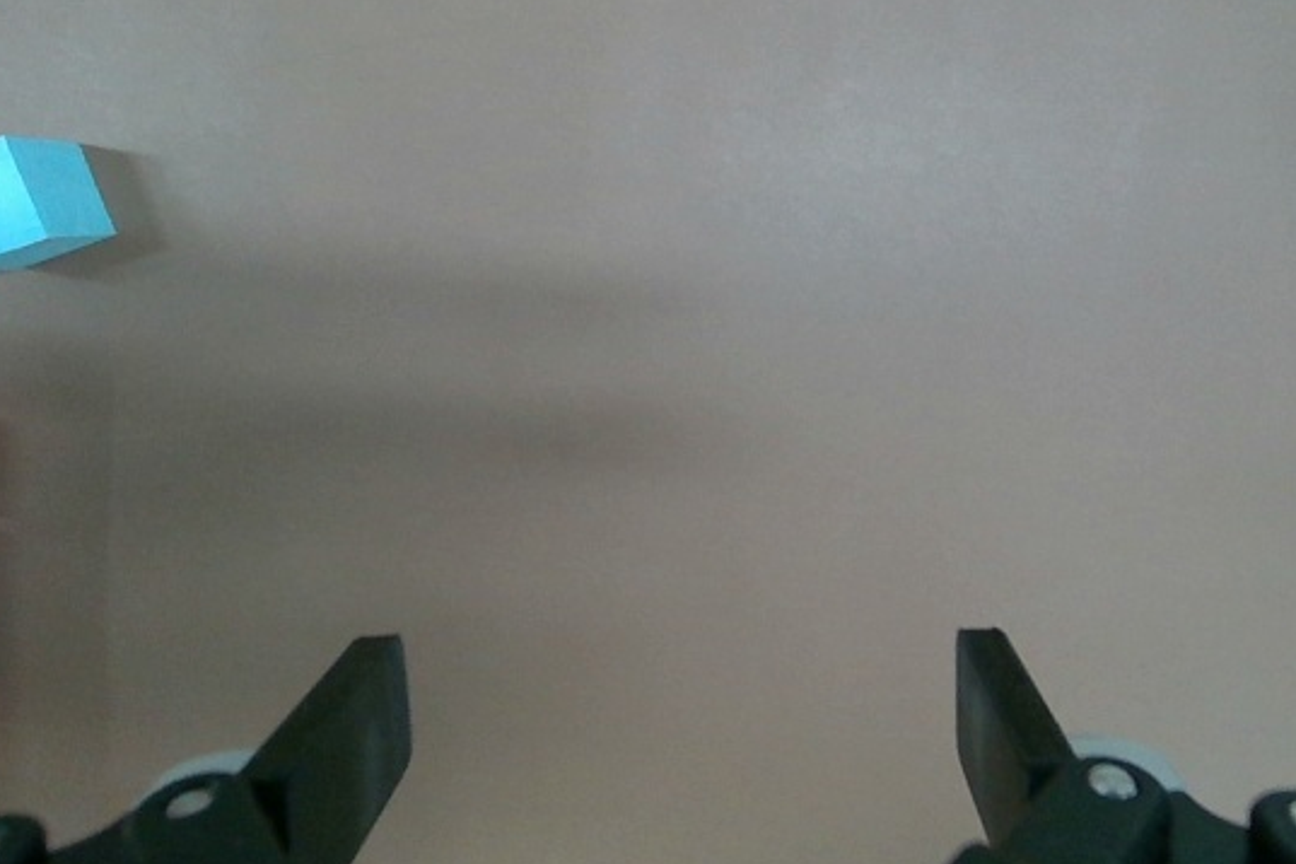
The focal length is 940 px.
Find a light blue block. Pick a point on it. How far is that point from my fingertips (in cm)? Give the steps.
Where the fingertips would meet: at (685, 643), depth ≈ 16.4 cm
Light blue block: at (39, 199), depth ≈ 50.0 cm
Forward = object depth - fingertip depth = 50.0 - 16.4 = 33.6 cm
Right of the fingertips ≈ -37.2 cm
Down from the fingertips ≈ -11.6 cm
Total distance = sqrt(forward^2 + right^2 + down^2) = sqrt(33.6^2 + (-37.2)^2 + (-11.6)^2) = 51.5 cm
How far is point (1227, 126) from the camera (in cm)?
57.2
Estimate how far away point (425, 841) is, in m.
0.60
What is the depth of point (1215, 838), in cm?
10.2
